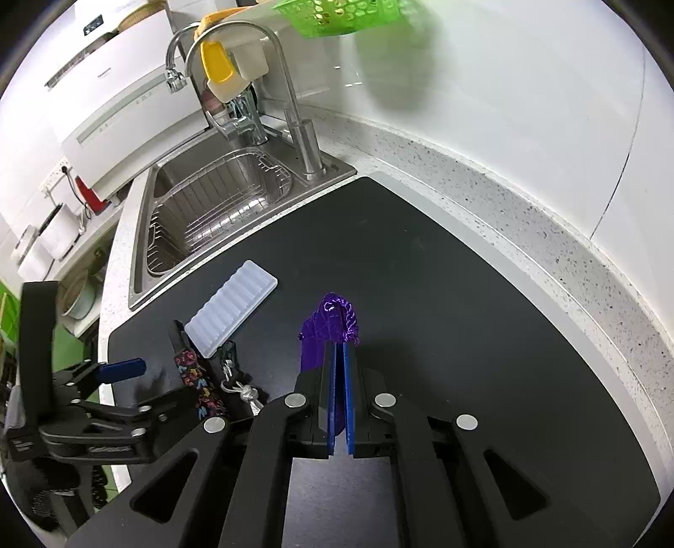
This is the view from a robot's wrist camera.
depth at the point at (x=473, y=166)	23.4cm
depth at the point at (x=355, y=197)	32.3cm
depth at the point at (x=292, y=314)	23.7cm
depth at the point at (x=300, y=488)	14.7cm
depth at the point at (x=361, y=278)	24.8cm
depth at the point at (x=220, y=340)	22.2cm
